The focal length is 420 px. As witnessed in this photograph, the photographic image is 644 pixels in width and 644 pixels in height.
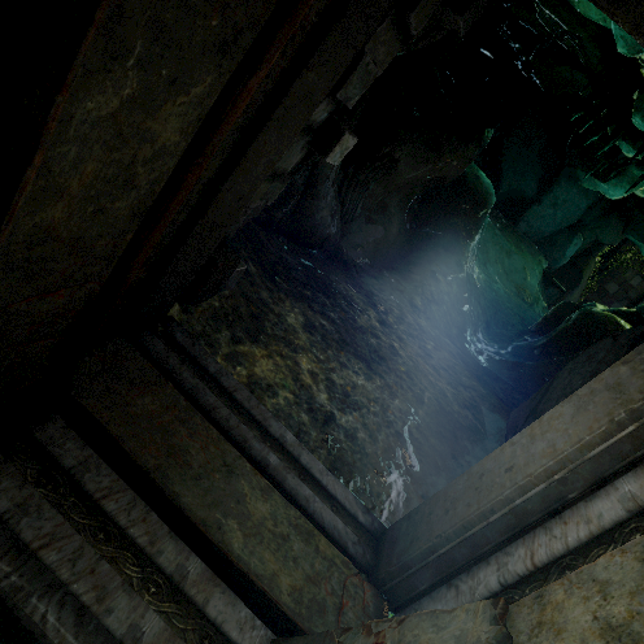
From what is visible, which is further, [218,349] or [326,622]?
[218,349]

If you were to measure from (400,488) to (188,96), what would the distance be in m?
3.67

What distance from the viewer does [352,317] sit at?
658 centimetres

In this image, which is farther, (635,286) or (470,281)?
(635,286)

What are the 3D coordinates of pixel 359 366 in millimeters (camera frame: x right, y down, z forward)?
(475, 566, 5270)

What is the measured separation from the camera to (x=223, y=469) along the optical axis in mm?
2704

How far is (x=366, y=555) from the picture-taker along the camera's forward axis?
300cm

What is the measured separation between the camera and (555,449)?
2320mm

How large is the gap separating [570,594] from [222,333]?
3098 mm

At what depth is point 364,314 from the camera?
709cm

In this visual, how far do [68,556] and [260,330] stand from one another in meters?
2.68

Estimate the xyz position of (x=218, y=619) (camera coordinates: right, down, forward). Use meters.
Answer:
(-0.50, 1.45, 2.06)

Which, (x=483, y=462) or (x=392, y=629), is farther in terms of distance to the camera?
(x=483, y=462)

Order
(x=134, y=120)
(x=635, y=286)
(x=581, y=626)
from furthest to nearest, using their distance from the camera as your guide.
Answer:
(x=635, y=286) → (x=581, y=626) → (x=134, y=120)

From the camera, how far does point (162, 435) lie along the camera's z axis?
8.45ft

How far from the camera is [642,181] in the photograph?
55.9 feet

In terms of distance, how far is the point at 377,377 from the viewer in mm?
5398

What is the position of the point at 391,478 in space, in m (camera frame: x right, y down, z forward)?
(0.67, 1.49, 3.96)

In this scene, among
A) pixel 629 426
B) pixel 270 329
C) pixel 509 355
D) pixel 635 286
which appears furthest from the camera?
pixel 635 286

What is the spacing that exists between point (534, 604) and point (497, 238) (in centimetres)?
2278

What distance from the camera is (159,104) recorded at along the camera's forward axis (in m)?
1.25

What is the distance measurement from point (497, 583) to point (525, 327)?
15.5 meters

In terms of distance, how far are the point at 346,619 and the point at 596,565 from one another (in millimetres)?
1607
